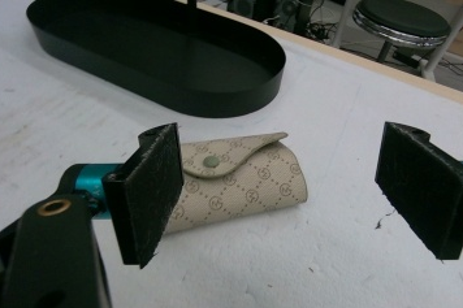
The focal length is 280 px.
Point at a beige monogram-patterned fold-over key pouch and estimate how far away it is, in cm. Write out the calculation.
Location: (245, 181)
Edges: (220, 140), (237, 216)
Size in the image = √((237 − 220)² + (216 − 140)²) = 78 px
Real size ≈ 5.6 cm
Depth = focal length × real size / size in the image = 280 × 5.6 / 78 = 20.1 cm
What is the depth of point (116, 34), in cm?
34.6
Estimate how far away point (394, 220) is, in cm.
21.2
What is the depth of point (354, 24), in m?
2.106
